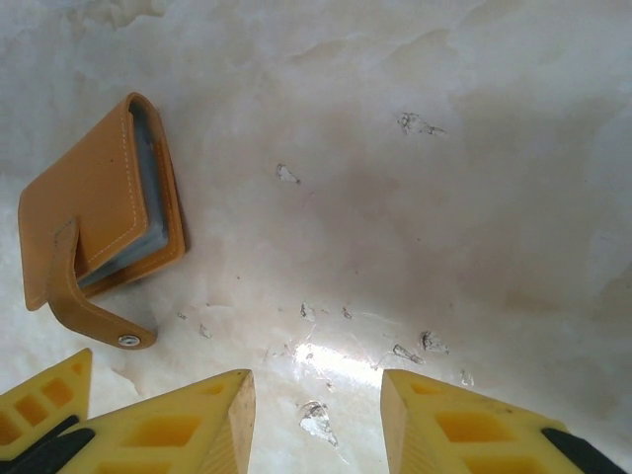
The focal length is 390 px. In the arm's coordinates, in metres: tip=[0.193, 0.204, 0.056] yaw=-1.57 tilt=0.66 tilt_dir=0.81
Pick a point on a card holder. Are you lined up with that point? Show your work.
Card holder: at (94, 211)
Going straight down, the gripper lands at: (385, 340)
Gap right in the picture ≈ -0.122 m
Gap up in the picture ≈ 0.048 m
Picture right, in the arm's axes = (cos(yaw), sin(yaw)) = (cos(-1.57), sin(-1.57)) = (0.001, -1.000)
Picture up, in the arm's axes = (-sin(yaw), cos(yaw)) = (1.000, 0.001)
Move = gap right × picture right + gap up × picture up = -0.122 × (0.001, -1.000) + 0.048 × (1.000, 0.001) = (0.048, 0.122) m
Goal = tip + move = (0.193, 0.204) + (0.048, 0.122) = (0.241, 0.326) m
Length of the move = √(0.048² + 0.122²) = 0.131 m
Lined up (within 0.02 m)? 0.131 ≥ 0.02, so no
